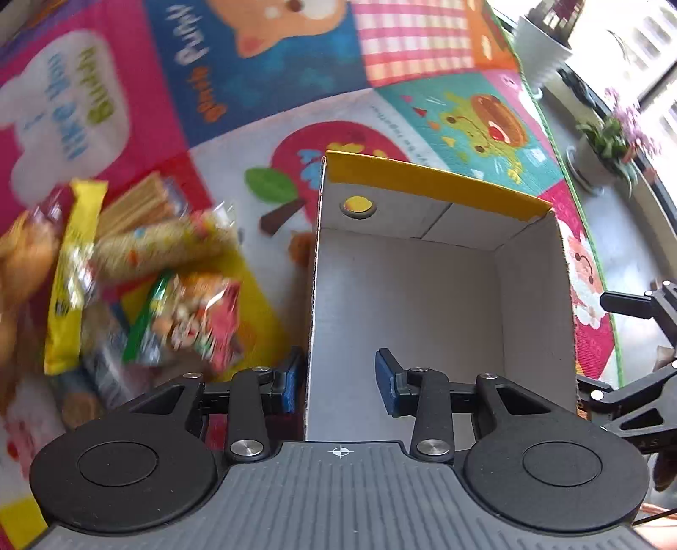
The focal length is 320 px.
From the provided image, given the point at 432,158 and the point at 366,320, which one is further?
the point at 432,158

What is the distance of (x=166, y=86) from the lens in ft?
0.669

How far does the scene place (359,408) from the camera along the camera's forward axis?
0.178 m

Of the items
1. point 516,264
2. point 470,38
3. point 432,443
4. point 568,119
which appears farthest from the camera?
point 568,119

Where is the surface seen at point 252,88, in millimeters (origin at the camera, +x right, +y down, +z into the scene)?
(-81, -174, 245)

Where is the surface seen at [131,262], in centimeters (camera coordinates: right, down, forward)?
(-13.5, -0.9, 17.3)

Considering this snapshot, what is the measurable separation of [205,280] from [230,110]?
0.164 m

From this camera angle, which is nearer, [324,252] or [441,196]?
[441,196]

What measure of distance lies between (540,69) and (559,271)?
1.510m

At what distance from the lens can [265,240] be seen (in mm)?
223

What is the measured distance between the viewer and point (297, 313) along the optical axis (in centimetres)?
20.7

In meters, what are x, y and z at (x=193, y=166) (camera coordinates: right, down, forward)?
(-0.125, -0.094, 0.237)

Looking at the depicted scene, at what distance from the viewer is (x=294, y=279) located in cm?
21.6

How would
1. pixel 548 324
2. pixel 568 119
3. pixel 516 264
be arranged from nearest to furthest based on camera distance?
pixel 548 324, pixel 516 264, pixel 568 119

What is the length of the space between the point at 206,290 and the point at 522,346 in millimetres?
211

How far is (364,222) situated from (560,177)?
307mm

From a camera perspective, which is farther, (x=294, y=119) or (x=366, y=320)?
(x=294, y=119)

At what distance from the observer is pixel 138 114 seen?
0.661 ft

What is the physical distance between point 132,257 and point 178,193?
0.077 metres

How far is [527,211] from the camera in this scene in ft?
0.608

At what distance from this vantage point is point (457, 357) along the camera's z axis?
195 mm

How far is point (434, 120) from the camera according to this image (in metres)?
0.295

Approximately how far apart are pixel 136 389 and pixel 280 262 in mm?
130
